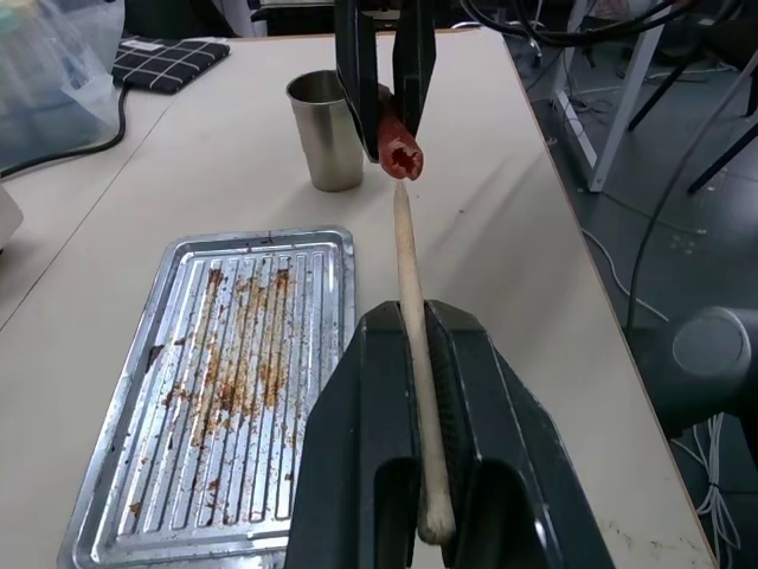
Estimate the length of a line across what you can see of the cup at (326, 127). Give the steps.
Physical size ≈ 9.8 cm
Endpoints: (311, 73), (344, 190)
Size in the image = √((344 − 311)² + (190 − 73)²) = 122 px
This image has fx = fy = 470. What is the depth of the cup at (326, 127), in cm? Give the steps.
Depth = focal length × physical size ÷ size in the image = 470 × 9.8 ÷ 122 = 37.8 cm
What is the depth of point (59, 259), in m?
0.369
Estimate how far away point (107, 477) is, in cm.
23.3
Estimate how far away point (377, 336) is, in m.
0.076
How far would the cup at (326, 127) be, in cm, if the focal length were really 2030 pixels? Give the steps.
Depth = focal length × physical size ÷ size in the image = 2030 × 9.8 ÷ 122 = 163.1 cm
